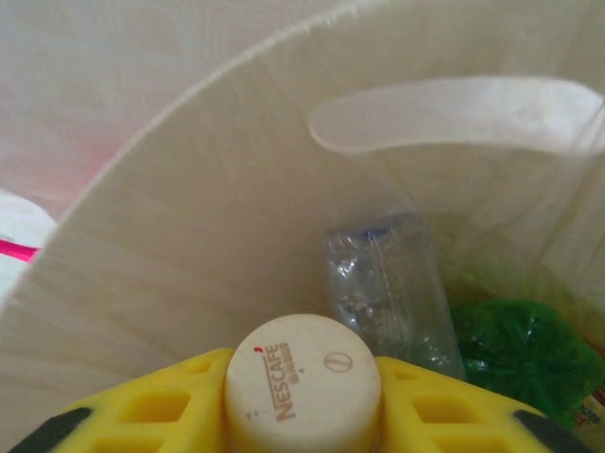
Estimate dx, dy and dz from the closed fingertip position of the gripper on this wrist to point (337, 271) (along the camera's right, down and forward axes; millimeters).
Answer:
(15, -18, 70)

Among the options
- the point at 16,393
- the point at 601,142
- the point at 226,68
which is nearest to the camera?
the point at 601,142

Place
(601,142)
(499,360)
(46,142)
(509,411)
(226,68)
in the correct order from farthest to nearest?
(46,142), (499,360), (226,68), (601,142), (509,411)

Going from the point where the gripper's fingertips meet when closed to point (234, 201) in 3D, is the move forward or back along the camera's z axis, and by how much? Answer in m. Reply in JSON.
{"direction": "forward", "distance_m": 0.058}

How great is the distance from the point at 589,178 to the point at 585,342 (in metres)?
0.11

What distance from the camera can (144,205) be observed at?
0.456 feet

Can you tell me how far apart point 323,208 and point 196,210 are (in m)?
0.06

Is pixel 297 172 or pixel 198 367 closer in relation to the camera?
pixel 198 367

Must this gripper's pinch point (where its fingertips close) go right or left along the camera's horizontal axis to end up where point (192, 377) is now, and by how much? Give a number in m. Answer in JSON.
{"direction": "left", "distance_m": 0.023}

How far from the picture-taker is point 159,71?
196mm

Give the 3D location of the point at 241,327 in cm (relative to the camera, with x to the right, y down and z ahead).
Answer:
(-3.2, 5.2, 19.5)

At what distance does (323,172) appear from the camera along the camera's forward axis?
14.9 centimetres

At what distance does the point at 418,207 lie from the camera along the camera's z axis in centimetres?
16.2

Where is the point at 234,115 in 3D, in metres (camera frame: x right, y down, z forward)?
(-0.022, -0.038, 0.124)

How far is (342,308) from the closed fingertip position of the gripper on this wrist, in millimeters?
64

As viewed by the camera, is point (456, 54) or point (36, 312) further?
point (36, 312)

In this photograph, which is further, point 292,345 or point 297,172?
point 297,172

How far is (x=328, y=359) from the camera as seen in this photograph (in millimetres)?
77

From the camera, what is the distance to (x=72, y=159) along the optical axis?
256 millimetres

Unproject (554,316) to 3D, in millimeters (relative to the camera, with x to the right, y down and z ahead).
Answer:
(116, 40, 170)

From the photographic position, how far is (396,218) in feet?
0.53

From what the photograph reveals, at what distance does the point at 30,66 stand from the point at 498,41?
0.22m

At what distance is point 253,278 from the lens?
0.18m

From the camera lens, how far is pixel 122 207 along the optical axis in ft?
0.45

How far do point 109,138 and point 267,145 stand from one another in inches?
6.11

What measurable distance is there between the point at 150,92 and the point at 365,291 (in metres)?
0.16

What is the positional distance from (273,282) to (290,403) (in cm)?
12.2
